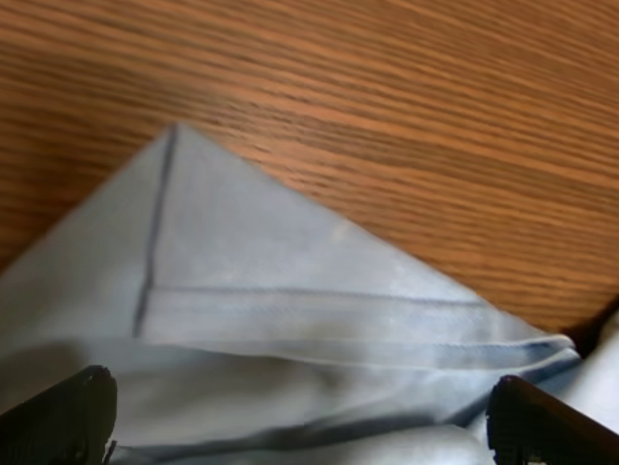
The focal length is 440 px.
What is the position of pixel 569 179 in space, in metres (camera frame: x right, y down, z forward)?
(0.108, -0.022, 0.181)

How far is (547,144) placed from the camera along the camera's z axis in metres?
0.175

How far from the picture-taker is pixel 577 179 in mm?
182

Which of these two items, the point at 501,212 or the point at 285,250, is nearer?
the point at 285,250

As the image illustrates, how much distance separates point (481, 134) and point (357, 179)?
0.179ft

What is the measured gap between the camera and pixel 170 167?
125mm

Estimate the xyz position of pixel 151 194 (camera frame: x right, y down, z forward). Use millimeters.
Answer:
(-45, -11, 123)

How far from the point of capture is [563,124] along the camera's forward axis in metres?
0.178

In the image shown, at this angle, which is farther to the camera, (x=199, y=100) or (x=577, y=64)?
(x=577, y=64)

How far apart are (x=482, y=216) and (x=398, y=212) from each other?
0.120ft

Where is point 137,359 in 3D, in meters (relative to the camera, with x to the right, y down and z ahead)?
(-0.049, 0.036, 0.124)

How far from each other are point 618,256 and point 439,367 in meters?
0.103

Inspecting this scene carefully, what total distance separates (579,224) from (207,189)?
154 mm

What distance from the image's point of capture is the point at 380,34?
0.146m

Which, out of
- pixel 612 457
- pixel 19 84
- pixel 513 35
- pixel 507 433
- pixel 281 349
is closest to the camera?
pixel 612 457

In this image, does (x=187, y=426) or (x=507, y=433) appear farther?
(x=187, y=426)

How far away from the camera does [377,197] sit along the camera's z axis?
0.489ft

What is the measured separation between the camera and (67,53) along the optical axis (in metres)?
0.114

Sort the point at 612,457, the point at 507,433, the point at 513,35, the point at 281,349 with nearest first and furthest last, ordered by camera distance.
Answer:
the point at 612,457 < the point at 507,433 < the point at 281,349 < the point at 513,35

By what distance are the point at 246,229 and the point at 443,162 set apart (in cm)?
7.6

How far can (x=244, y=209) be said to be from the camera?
13.3cm

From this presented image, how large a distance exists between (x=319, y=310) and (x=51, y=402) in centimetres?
8.4

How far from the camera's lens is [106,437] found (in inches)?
3.63
